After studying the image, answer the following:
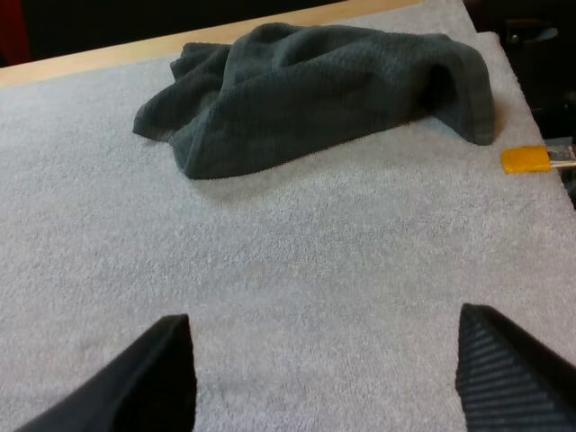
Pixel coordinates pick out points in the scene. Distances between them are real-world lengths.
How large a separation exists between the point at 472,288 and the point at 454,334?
3.9cm

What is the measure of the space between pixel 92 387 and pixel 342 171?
41.9 centimetres

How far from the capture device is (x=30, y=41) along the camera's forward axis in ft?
3.72

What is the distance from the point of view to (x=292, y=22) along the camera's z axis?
27.00 inches

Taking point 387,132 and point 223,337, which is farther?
point 387,132

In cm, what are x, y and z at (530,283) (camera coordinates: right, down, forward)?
(16.0, 4.0, 37.5)

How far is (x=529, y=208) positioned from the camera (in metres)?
0.42

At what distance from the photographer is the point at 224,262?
44.2 centimetres

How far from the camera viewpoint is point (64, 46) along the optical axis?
1.09 meters

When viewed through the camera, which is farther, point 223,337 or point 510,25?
point 510,25

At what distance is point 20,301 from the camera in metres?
0.46

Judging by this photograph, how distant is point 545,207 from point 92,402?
40.5 centimetres

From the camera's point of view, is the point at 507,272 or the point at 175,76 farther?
the point at 175,76

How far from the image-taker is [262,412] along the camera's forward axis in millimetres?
349

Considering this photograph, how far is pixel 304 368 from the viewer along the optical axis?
364 millimetres

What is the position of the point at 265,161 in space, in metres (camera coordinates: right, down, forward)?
(-0.027, -0.059, 0.510)

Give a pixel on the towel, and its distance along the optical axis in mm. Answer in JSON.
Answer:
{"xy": [315, 91], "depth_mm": 497}

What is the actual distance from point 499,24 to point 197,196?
402mm
